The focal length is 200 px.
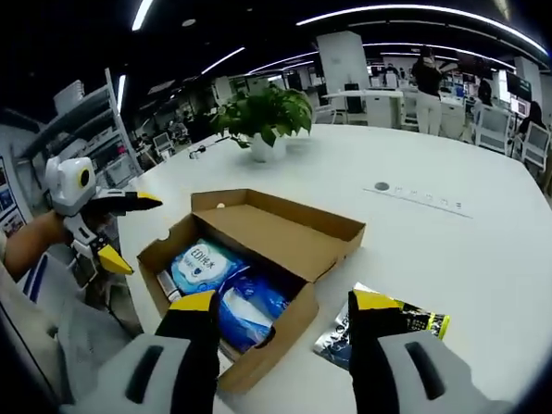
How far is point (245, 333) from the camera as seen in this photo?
0.187 m

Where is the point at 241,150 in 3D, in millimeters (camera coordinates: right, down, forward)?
(-184, -298, 993)

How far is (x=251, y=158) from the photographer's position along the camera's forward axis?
82.7cm

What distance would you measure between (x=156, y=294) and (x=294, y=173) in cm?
50.2

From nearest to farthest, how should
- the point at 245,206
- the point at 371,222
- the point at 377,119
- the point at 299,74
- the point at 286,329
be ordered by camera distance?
the point at 286,329 < the point at 371,222 < the point at 245,206 < the point at 377,119 < the point at 299,74

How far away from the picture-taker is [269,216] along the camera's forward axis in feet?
1.336

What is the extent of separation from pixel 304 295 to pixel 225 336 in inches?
4.86

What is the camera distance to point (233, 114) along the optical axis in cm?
64.2

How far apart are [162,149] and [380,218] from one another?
17.825ft

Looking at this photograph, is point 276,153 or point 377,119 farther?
point 377,119

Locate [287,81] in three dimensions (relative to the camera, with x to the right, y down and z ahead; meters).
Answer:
(0.327, -3.888, 5.174)

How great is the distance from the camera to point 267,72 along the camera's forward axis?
16.763ft

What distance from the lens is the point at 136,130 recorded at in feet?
15.083

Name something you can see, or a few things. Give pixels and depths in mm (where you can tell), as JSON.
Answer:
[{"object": "potted plant", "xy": [263, 114], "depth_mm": 595}, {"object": "box", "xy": [272, 350], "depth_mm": 168}, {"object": "table", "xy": [467, 247]}, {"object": "labelled pack", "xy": [205, 265], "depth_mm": 298}]

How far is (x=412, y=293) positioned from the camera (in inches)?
8.44

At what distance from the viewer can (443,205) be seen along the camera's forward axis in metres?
0.326

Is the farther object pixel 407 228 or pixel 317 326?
pixel 407 228

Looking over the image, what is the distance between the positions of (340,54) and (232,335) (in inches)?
240.08
